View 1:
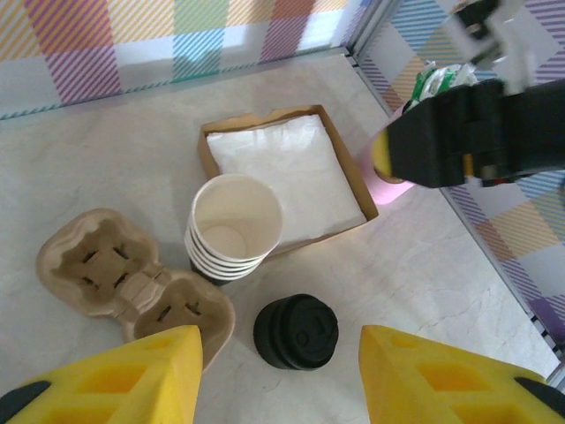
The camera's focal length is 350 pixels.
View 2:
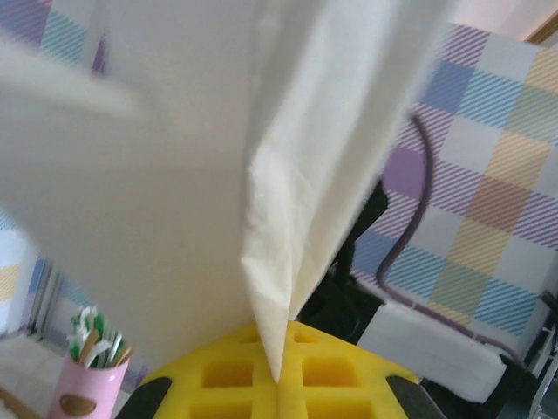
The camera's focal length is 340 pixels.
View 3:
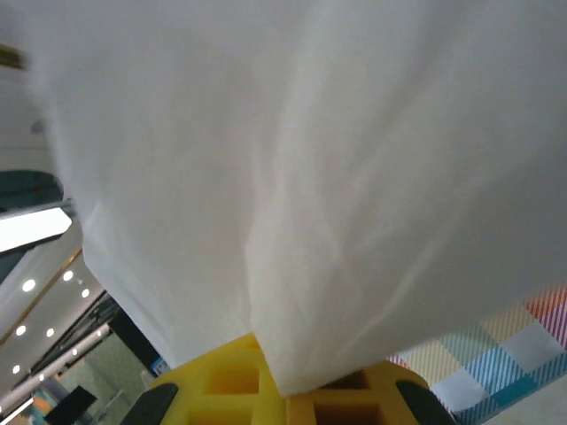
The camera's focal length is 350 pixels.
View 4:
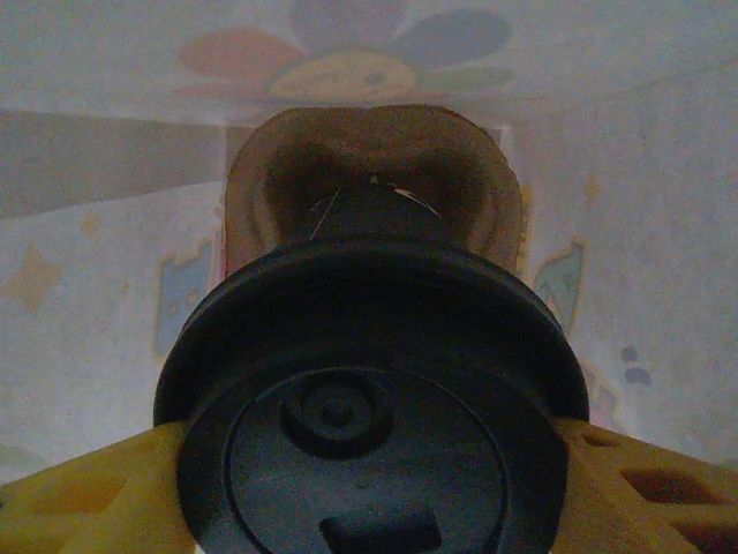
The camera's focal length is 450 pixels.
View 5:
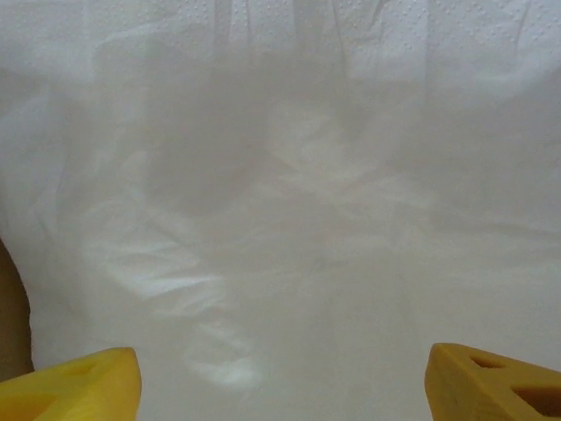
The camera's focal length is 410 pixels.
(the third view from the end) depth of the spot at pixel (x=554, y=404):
61.5 centimetres
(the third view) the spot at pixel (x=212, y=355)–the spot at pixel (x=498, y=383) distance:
87.8 centimetres
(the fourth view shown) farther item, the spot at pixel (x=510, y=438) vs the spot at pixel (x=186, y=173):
the spot at pixel (x=186, y=173)
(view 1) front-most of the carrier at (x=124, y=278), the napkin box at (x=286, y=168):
the carrier
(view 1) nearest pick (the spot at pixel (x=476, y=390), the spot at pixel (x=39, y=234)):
the spot at pixel (x=476, y=390)
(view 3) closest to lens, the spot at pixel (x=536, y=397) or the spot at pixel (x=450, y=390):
the spot at pixel (x=536, y=397)
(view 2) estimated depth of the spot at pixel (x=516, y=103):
63.0 centimetres
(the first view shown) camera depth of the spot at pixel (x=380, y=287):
54.0 centimetres
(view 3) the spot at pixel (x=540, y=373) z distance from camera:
71.0 centimetres
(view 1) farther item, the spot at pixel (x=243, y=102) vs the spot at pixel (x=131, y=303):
the spot at pixel (x=243, y=102)
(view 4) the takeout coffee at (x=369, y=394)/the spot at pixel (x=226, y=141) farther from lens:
the spot at pixel (x=226, y=141)
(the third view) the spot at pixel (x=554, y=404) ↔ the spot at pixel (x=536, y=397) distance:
3.2 centimetres
